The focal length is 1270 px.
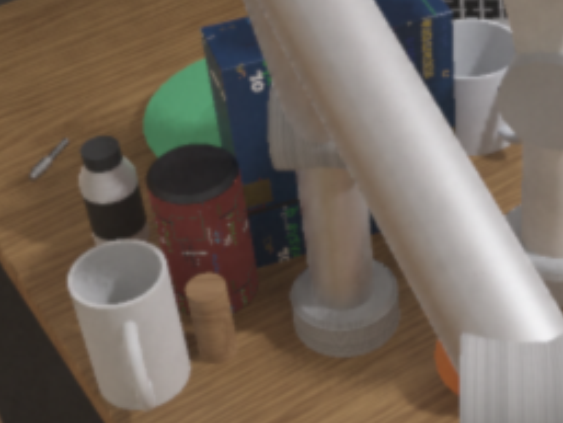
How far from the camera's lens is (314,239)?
869 millimetres

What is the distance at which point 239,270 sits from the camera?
3.080 feet

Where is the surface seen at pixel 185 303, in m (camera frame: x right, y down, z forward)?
(-0.071, 0.068, 0.956)

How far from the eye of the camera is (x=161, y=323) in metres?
0.865

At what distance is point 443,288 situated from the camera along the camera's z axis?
478 mm

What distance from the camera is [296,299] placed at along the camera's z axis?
91.8 cm

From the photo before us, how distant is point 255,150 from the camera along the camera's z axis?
92.5 cm

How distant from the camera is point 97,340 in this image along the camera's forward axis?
865 millimetres

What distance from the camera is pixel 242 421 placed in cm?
88.4

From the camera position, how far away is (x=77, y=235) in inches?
41.42

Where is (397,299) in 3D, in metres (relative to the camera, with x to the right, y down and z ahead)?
(0.084, 0.064, 0.918)
